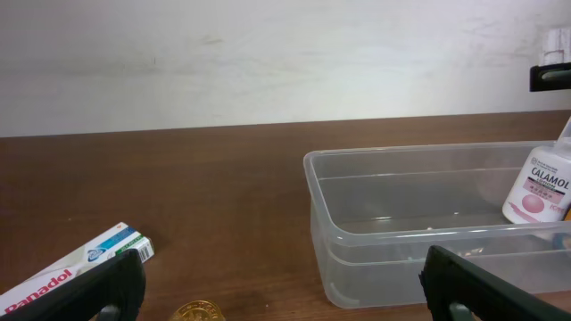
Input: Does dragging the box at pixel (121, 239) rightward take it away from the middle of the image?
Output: no
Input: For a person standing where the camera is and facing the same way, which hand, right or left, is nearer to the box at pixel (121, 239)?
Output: left
